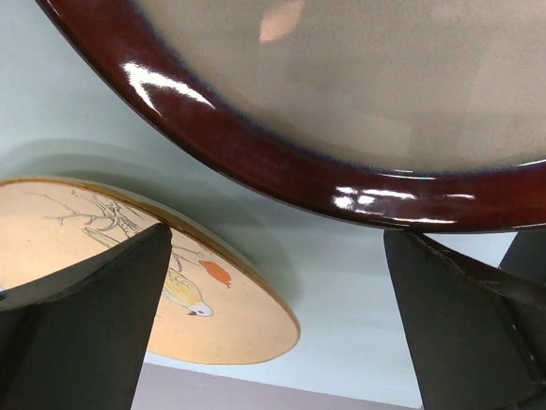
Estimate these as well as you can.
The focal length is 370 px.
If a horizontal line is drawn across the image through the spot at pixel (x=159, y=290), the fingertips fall above it.
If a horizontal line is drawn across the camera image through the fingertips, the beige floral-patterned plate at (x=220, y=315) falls below it.
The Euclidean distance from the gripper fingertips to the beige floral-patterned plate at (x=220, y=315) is 10.8 cm.
